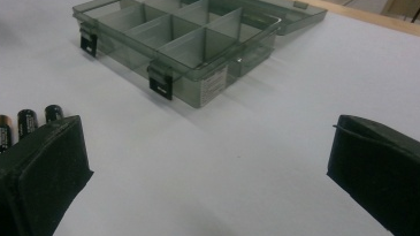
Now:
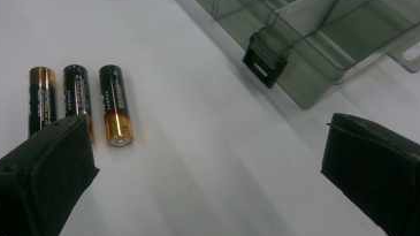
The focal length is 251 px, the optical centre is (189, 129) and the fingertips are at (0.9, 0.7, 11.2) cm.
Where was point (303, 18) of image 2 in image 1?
[183, 54]
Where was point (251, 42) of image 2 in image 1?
[148, 72]
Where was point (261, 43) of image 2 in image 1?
[153, 71]
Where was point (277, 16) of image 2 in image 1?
[158, 52]
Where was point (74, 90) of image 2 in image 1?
[26, 123]
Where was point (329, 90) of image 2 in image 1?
[201, 87]
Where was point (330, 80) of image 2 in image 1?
[196, 78]
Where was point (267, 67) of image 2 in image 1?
[162, 85]
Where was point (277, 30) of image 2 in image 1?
[161, 61]
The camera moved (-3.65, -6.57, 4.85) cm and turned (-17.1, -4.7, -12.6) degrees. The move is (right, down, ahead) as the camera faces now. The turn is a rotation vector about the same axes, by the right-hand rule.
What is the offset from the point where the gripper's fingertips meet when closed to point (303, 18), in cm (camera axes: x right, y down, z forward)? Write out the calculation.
Same point in image 1: (183, 54)
Lens distortion: small
Corrected for the turn = (183, 54) rotated by (17.1, 4.7, 12.6) degrees = (233, -36)
Parallax in x = 233 - 303 = -70 px
Pixels from centre = 233 - 189 = 44 px
Depth = (focal length × move right - pixels from centre × move ahead) / parallax = (251 × (-3.65) - 44 × 4.85) / (-70) = (-916.15 - 213.4) / (-70) = -1129.55 / (-70) = 16.1 cm
Right of the camera = (x - centre x) × depth / focal length = (303 - 189) × 16.1 / 251 = 7.3 cm
Down from the camera = (y - centre y) × depth / focal length = (18 - 129) × 16.1 / 251 = -7.1 cm
Offset = (right, down, depth) - fingertips = (7.3, -7.1, 16.1) - (0.9, 0.7, 11.2) = (6.4, -7.8, 4.9) cm
Between the fingers? no
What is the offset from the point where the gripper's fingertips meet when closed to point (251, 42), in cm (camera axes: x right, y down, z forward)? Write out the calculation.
Same point in image 1: (148, 72)
Lens distortion: small
Corrected for the turn = (148, 72) rotated by (17.1, 4.7, 12.6) degrees = (189, -20)
Parallax in x = 189 - 251 = -62 px
Pixels from centre = 189 - 189 = 0 px
Depth = (focal length × move right - pixels from centre × move ahead) / parallax = (251 × (-3.65) - 0 × 4.85) / (-62) = (-916.15 - 0) / (-62) = -916.15 / (-62) = 14.8 cm
Right of the camera = (x - centre x) × depth / focal length = (251 - 189) × 14.8 / 251 = 3.7 cm
Down from the camera = (y - centre y) × depth / focal length = (42 - 129) × 14.8 / 251 = -5.1 cm
Offset = (right, down, depth) - fingertips = (3.7, -5.1, 14.8) - (0.9, 0.7, 11.2) = (2.8, -5.8, 3.6) cm
Between the fingers? no
